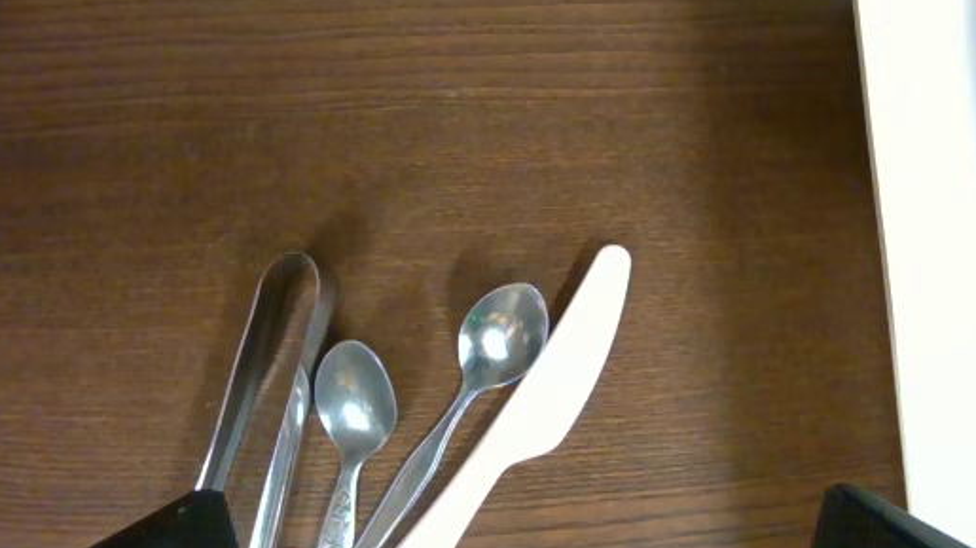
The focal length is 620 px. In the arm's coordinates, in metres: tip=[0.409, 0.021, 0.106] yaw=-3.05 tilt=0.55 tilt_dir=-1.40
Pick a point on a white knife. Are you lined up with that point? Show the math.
White knife: at (533, 423)
Going straight down, the gripper lands at: (540, 435)
Offset right in the image ≈ -0.003 m
Offset up in the image ≈ 0.004 m
Image right, in the arm's axes = (cos(yaw), sin(yaw)) = (cos(-3.05), sin(-3.05)) = (-0.996, -0.091)
Image up, in the arm's axes = (-sin(yaw), cos(yaw)) = (0.091, -0.996)
Move = offset right * image right + offset up * image up = -0.003 * (-0.996, -0.091) + 0.004 * (0.091, -0.996) = (0.003, -0.004) m
New position = tip + move = (0.409, 0.021) + (0.003, -0.004) = (0.412, 0.017) m
Distance to move = sqrt(0.003^2 + (-0.004)^2) = 0.005 m
Lined up (within 0.02 m)? 0.005 < 0.02, so yes
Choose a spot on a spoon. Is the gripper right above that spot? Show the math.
Spoon: at (503, 330)
Going straight down, the gripper lands at: (540, 435)
Offset right in the image ≈ -0.012 m
Offset up in the image ≈ 0.035 m
Image right, in the arm's axes = (cos(yaw), sin(yaw)) = (cos(-3.05), sin(-3.05)) = (-0.996, -0.091)
Image up, in the arm's axes = (-sin(yaw), cos(yaw)) = (0.091, -0.996)
Move = offset right * image right + offset up * image up = -0.012 * (-0.996, -0.091) + 0.035 * (0.091, -0.996) = (0.015, -0.034) m
New position = tip + move = (0.409, 0.021) + (0.015, -0.034) = (0.424, -0.013) m
Distance to move = sqrt(0.015^2 + (-0.034)^2) = 0.037 m
Lined up (within 0.02 m)? 0.037 >= 0.02, so no
